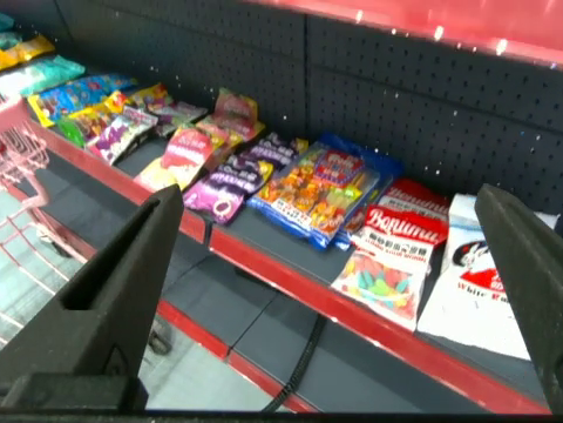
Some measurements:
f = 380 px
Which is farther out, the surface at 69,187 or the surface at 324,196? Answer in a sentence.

The surface at 69,187 is the farther one.

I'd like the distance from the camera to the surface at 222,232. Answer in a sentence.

I'd estimate 0.656 metres.

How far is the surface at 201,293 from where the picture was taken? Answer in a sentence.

It's 1.059 metres away.

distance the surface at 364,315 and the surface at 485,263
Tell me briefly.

About 0.182 metres, straight-line.

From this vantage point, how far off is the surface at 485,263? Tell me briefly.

About 0.525 metres from the camera.

